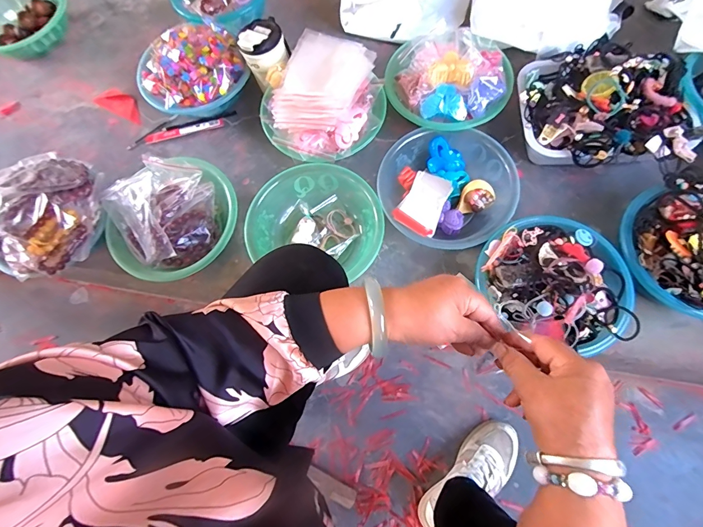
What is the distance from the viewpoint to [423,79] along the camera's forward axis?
2.249 ft

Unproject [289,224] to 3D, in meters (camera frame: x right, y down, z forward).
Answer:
(-0.120, -0.075, 0.707)

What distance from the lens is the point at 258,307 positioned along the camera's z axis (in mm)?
326

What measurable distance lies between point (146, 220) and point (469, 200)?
57.9 centimetres

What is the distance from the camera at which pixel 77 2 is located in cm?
99.1

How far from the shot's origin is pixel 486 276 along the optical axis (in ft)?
1.90

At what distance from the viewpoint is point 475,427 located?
743 millimetres

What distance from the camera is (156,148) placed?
0.81 m

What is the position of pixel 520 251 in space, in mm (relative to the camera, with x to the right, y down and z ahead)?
(268, -19, 579)

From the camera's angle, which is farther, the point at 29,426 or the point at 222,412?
the point at 222,412

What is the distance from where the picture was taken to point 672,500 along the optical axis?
0.71 metres

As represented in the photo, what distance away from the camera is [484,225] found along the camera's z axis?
2.139 feet

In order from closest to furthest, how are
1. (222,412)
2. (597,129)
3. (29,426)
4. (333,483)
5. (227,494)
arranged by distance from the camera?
(29,426) < (227,494) < (222,412) < (597,129) < (333,483)

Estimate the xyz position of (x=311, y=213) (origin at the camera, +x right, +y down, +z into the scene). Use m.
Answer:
(-0.077, -0.096, 0.702)

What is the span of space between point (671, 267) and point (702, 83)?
38.8 centimetres

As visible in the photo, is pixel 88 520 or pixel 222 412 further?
pixel 222 412

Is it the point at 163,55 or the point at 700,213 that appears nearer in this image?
the point at 700,213

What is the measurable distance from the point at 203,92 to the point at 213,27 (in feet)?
0.49

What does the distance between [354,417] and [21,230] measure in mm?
706

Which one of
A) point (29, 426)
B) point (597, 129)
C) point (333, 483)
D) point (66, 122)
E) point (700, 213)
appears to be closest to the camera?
point (29, 426)

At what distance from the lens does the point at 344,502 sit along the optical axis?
27.53 inches

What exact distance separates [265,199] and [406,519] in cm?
67.0

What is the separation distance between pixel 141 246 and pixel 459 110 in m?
0.64
